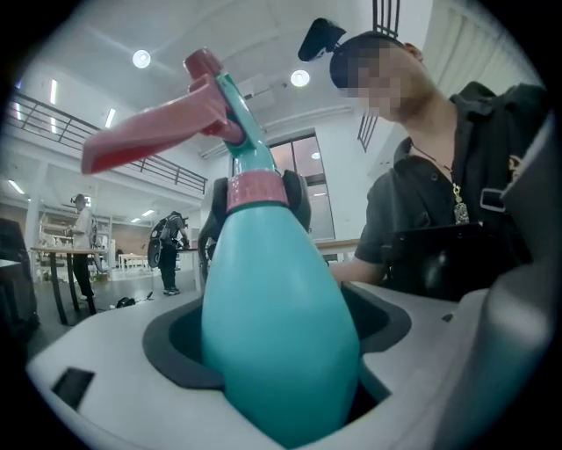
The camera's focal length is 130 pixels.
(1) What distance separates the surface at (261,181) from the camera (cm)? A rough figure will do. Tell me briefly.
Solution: Seen from the camera, the surface at (261,181) lies at a depth of 9 cm.
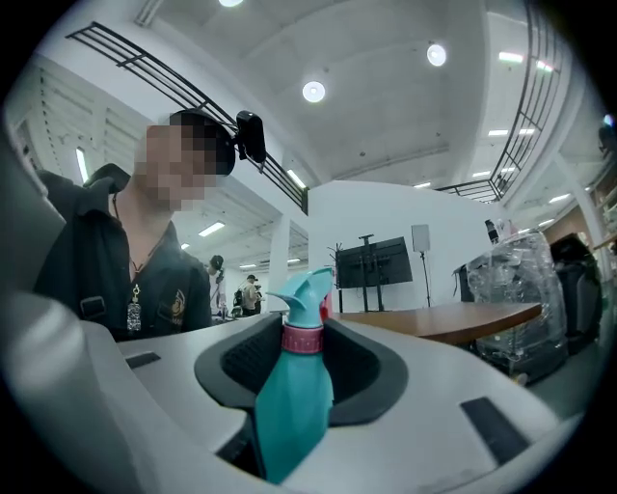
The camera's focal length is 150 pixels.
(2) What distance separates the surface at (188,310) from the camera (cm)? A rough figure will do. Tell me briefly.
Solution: Seen from the camera, the surface at (188,310) lies at a depth of 30 cm.
